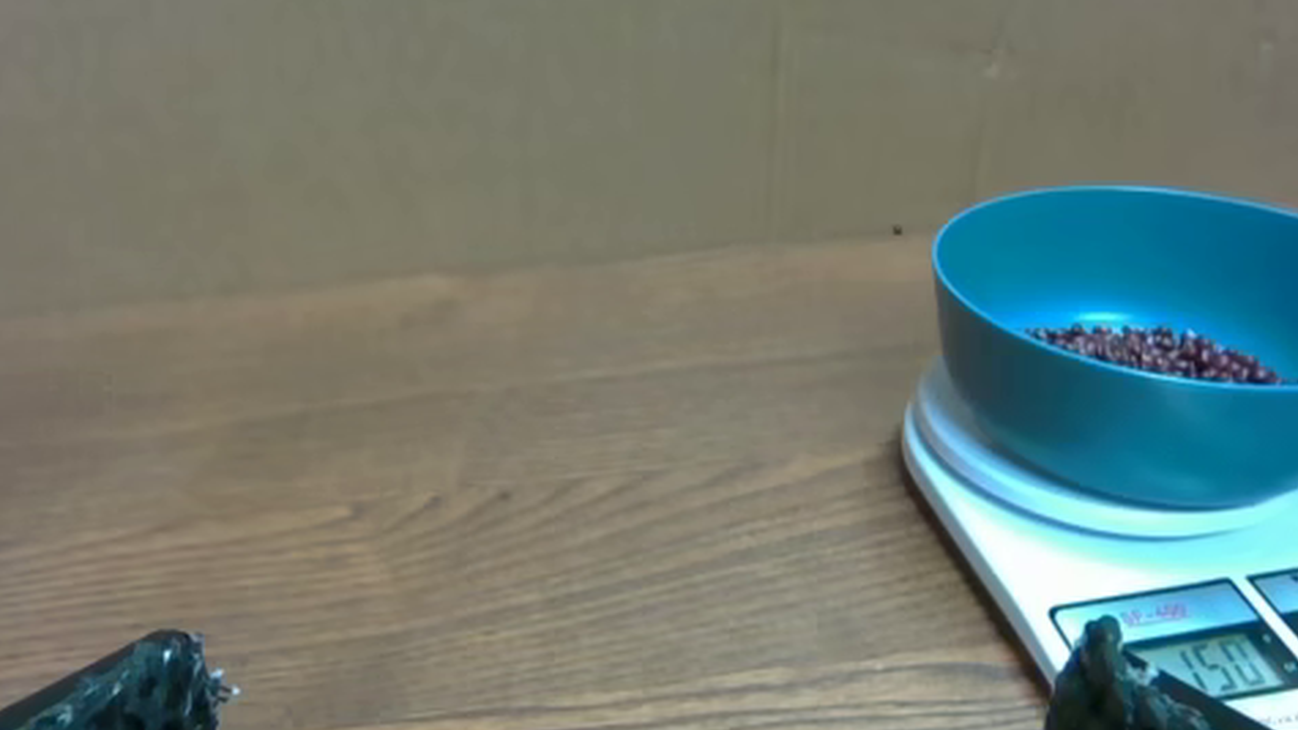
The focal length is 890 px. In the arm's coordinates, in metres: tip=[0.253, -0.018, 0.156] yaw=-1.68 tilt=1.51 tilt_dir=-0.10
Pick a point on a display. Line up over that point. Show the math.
Display: at (1236, 668)
Where the gripper would land: below the picture
Offset right in the picture ≈ 0.179 m
Offset up in the picture ≈ 0.127 m
Picture right, in the arm's axes = (cos(yaw), sin(yaw)) = (cos(-1.68), sin(-1.68)) = (-0.109, -0.994)
Picture up, in the arm's axes = (-sin(yaw), cos(yaw)) = (0.994, -0.109)
Move = offset right · picture right + offset up · picture up = 0.179 · (-0.109, -0.994) + 0.127 · (0.994, -0.109) = (0.107, -0.192) m
Target = tip + move = (0.253, -0.018) + (0.107, -0.192) = (0.360, -0.210) m
Distance to move = √(0.107² + (-0.192)²) = 0.220 m
Lined up to begin with (within 0.02 m)? 0.220 ≥ 0.02, so no
